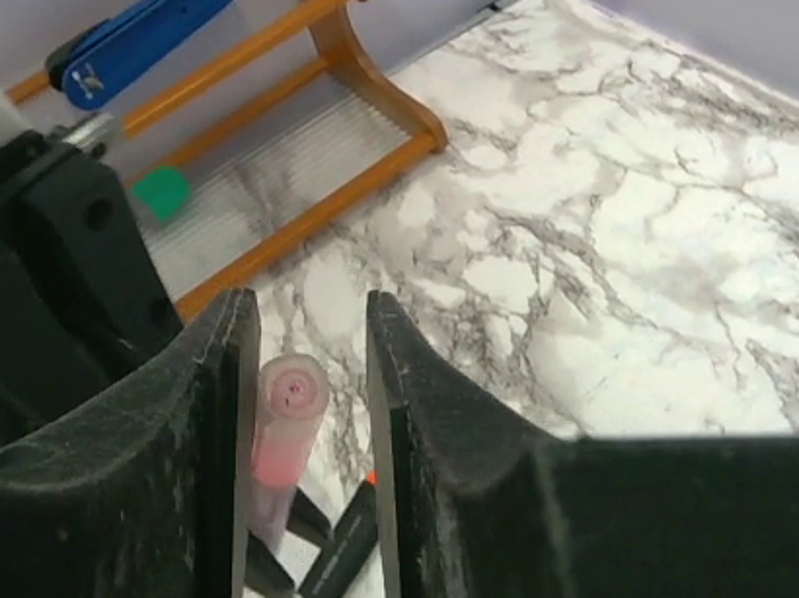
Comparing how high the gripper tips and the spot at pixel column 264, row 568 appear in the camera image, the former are higher.
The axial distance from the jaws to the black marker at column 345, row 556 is 47 millimeters.
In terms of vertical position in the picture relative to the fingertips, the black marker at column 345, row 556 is further down.
